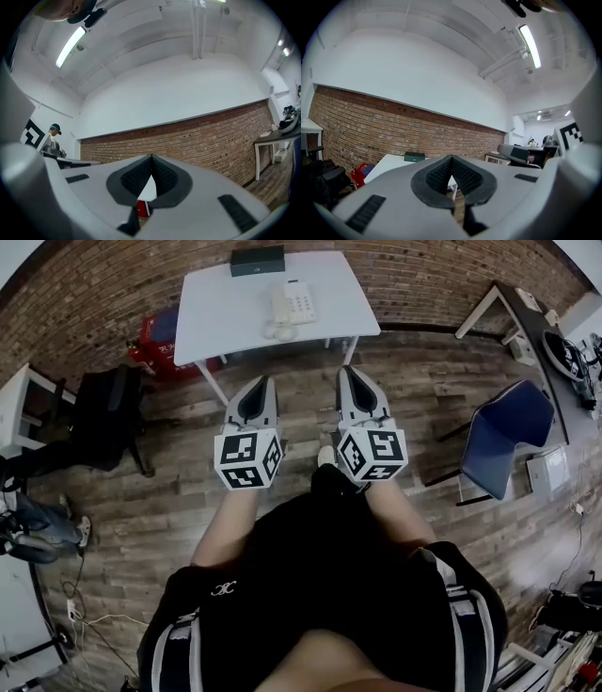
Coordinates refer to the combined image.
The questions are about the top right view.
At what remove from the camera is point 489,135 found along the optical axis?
1.780m

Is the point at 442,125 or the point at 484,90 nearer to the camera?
the point at 442,125

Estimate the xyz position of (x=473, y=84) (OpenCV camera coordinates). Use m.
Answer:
(0.528, -0.847, 1.522)

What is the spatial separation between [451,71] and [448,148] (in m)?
1.437

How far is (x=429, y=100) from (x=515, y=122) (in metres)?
3.537

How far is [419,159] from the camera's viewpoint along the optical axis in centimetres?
74.0

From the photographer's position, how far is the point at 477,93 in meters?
1.526

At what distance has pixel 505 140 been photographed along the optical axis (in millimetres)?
2363

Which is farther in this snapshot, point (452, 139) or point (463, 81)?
point (463, 81)

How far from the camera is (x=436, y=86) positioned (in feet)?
3.345

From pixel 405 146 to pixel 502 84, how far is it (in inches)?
137.77

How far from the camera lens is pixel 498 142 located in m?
2.052

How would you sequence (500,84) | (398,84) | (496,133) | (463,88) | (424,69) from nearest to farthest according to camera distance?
(398,84) < (424,69) < (463,88) < (496,133) < (500,84)

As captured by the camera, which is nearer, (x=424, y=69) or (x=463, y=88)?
(x=424, y=69)

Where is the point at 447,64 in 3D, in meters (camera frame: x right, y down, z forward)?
(-0.075, -1.099, 1.202)

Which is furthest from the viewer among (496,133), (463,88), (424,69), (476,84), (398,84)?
(496,133)

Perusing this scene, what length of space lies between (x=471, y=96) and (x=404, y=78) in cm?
122.6

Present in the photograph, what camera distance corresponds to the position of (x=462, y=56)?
1513 mm

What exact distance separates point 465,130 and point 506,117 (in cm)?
210.2

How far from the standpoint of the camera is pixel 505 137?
238.9cm

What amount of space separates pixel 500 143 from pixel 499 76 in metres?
2.352

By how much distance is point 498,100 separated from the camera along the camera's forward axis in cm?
214.2

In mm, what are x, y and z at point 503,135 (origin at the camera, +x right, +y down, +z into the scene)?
(1936, 570, 2298)
